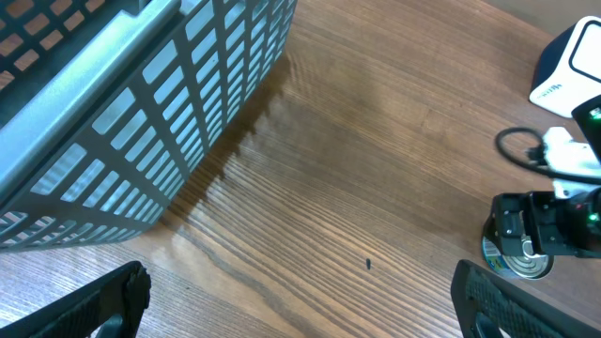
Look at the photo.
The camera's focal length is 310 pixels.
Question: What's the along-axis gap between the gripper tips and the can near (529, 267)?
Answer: About 209 millimeters.

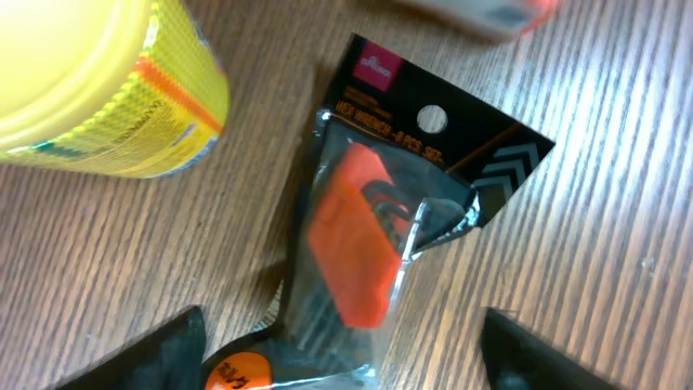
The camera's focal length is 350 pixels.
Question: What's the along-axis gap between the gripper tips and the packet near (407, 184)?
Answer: About 38 millimeters.

